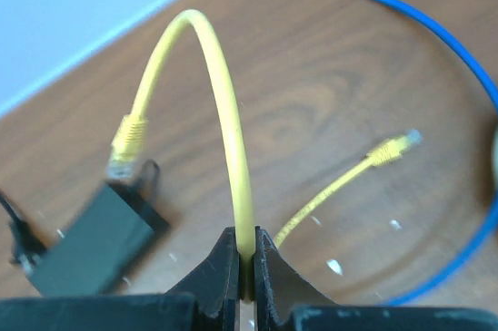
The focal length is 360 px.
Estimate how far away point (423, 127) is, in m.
0.278
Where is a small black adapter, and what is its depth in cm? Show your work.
Location: (119, 226)
Edge pixels: (70, 225), (123, 274)
Size in the image = sqrt((123 - 70)^2 + (274 - 225)^2) = 72 px
Actual size ≈ 5.7 cm
Distance = focal length * actual size / size in the image = 360 * 5.7 / 72 = 28.5 cm
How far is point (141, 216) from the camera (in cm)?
27.5
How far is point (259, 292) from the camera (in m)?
0.083
